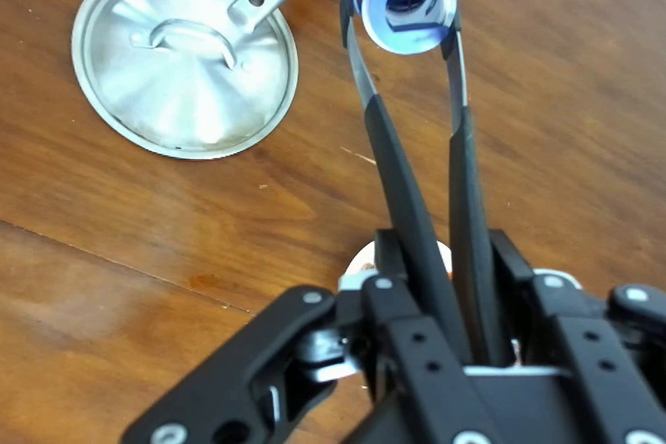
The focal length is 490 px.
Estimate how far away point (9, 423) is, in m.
0.365
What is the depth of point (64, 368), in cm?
38.1
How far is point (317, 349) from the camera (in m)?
0.116
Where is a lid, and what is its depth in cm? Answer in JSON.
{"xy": [189, 91], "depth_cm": 44.1}
